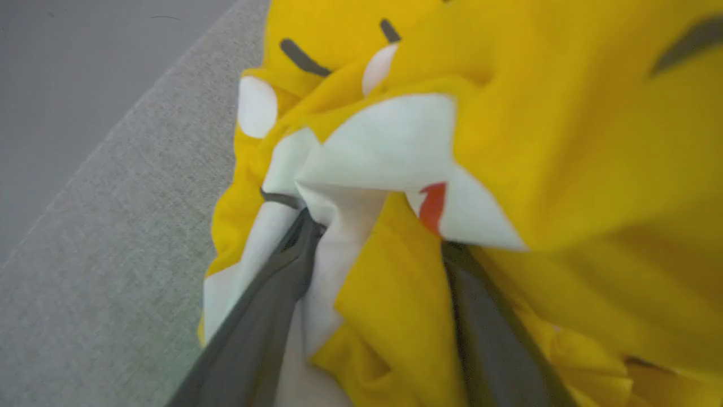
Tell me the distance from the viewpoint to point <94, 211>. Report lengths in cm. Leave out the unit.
10.9
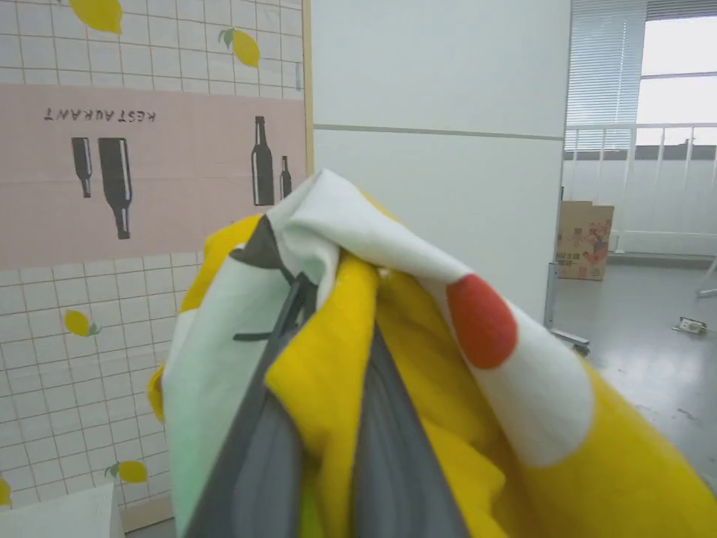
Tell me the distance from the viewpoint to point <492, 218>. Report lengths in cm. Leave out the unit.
134.6
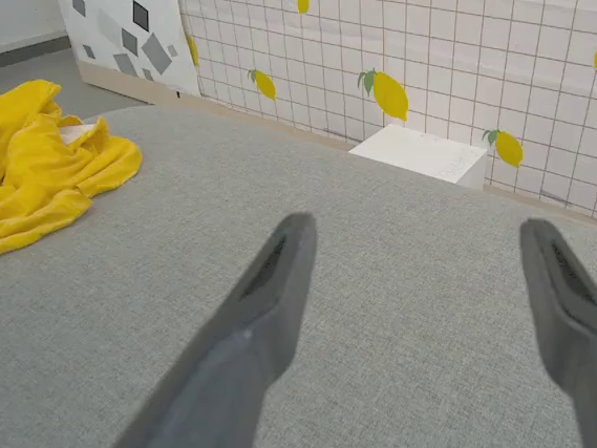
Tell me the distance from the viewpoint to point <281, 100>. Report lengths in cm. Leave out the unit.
121.5
